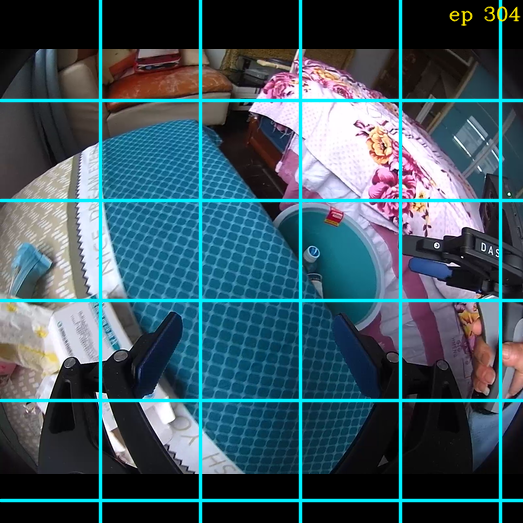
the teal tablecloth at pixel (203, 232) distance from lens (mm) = 216
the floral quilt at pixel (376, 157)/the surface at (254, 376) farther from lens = floral quilt at pixel (376, 157)
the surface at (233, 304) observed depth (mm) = 191
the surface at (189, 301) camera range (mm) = 182
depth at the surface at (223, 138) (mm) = 1111
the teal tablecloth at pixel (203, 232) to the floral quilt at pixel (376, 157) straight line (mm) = 410
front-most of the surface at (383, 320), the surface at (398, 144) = surface at (398, 144)
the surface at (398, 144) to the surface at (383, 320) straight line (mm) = 479
